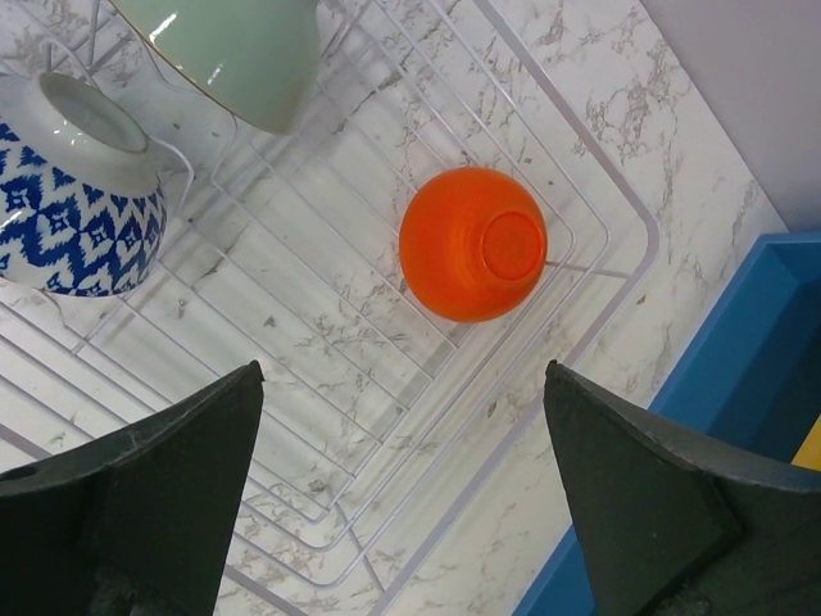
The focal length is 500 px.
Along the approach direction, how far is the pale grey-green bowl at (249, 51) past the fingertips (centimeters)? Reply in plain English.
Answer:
The gripper's remaining advance to be level with the pale grey-green bowl at (249, 51) is 14.8 centimetres.
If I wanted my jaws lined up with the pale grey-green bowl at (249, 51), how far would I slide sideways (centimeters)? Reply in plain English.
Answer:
For the fingers to line up with the pale grey-green bowl at (249, 51), the hand should shift 6.7 centimetres to the left.
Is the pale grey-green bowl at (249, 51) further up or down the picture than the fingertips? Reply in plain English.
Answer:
In the picture, the pale grey-green bowl at (249, 51) appears further up.
